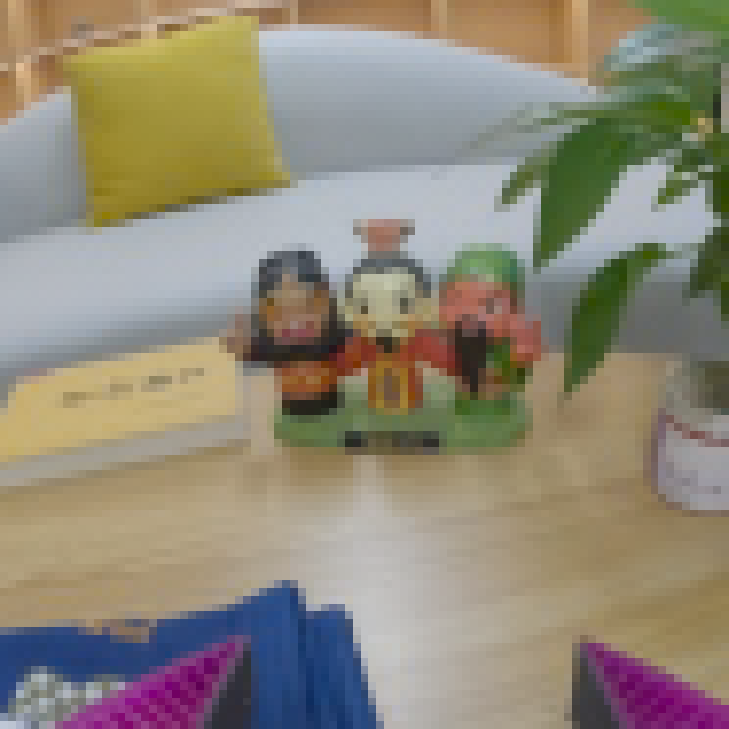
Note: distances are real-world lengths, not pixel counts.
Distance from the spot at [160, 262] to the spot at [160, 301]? 0.147 m.
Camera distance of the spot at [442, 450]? 0.451 m.
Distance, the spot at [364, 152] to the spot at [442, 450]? 1.044 m.
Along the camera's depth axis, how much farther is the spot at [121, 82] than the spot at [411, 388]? 0.716 m.
